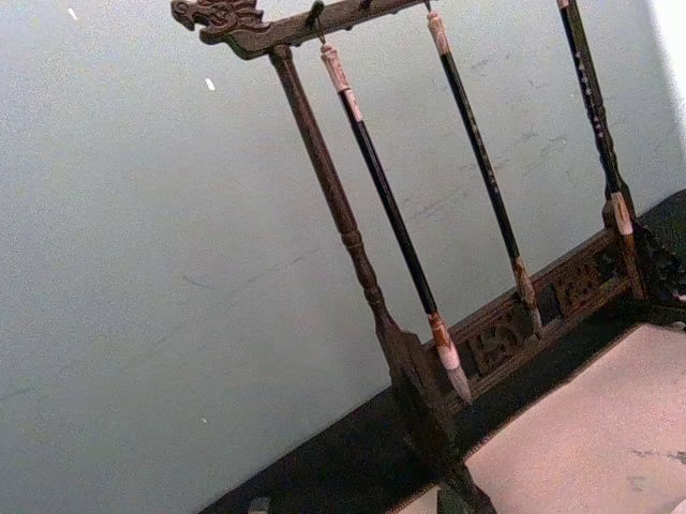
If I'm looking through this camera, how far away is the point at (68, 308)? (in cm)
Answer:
around 34.6 cm
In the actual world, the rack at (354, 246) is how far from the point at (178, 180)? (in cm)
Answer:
around 18.8 cm
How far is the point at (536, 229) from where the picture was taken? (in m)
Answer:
around 0.494 m
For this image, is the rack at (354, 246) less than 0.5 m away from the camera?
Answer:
yep
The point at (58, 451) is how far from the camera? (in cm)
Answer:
around 35.6 cm
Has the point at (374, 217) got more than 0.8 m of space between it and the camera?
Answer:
nope
